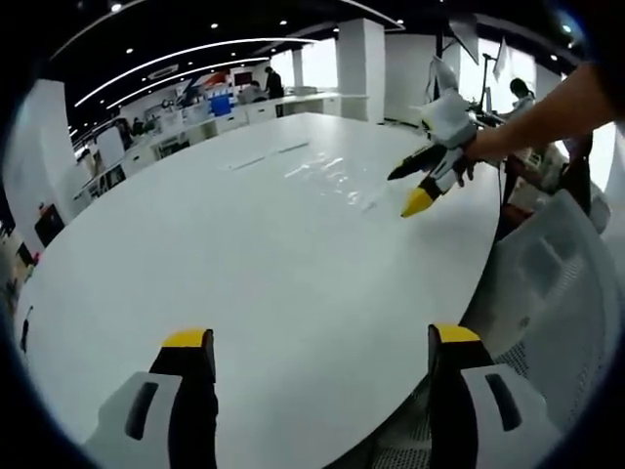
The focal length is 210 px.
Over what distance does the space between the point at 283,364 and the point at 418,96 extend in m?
4.979

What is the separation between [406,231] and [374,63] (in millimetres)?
4858

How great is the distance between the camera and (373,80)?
3457 millimetres

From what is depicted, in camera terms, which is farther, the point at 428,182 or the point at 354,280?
the point at 428,182

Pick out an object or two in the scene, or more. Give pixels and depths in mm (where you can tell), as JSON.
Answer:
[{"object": "clear resealable bag", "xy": [333, 173]}, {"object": "big white table", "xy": [225, 263], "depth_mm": 261}, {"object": "white mesh chair", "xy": [562, 283]}]

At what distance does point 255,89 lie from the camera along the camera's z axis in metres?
3.269

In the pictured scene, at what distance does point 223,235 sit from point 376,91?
4832 millimetres

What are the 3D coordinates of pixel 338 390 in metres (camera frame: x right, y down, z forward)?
(0.018, 0.134, 0.142)

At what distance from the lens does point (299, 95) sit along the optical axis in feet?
11.434

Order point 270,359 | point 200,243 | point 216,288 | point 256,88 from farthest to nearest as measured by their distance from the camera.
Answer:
point 256,88
point 200,243
point 216,288
point 270,359

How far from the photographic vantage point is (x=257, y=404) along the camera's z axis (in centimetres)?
13.2

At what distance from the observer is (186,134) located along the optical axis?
118.84 inches

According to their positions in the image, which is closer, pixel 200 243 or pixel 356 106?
pixel 200 243

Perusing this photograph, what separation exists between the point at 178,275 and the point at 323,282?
0.209 meters

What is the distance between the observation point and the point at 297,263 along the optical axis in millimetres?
257

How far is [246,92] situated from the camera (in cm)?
318.4

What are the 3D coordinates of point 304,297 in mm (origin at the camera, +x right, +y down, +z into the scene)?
(-15, 67, 219)

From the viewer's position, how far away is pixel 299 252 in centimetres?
27.0
